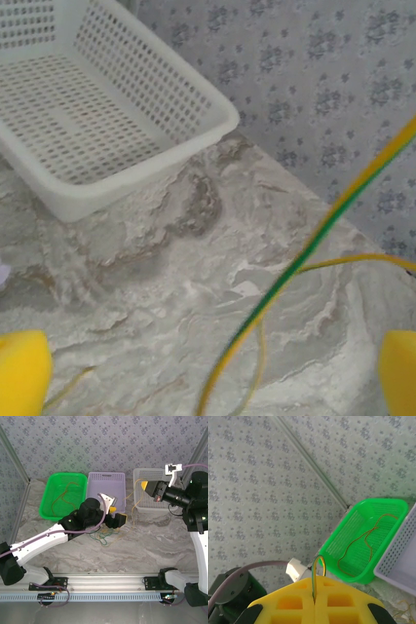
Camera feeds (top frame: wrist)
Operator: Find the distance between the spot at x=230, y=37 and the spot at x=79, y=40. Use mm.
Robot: It comes to 243 millimeters.
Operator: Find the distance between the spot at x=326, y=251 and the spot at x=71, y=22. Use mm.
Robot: It comes to 497 millimeters.
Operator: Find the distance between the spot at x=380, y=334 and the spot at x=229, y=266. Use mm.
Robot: It comes to 210 millimeters.
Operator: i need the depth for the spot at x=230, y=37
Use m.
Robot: I'd estimate 0.666 meters.
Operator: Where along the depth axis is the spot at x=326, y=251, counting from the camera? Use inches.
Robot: I'd estimate 22.0 inches.
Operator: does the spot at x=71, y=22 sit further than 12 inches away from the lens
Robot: yes
